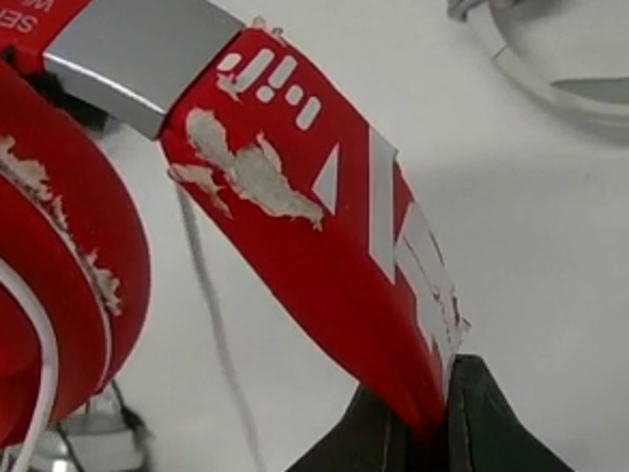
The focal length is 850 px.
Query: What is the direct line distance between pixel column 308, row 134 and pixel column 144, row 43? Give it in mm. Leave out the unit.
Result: 20
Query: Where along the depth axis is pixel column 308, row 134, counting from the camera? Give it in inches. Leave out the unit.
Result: 3.9
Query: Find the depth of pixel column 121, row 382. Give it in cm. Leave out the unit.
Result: 58.0
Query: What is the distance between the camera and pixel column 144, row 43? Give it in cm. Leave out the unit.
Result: 9.5
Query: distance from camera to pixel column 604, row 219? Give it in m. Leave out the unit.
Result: 0.389
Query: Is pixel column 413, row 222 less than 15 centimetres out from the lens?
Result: Yes.
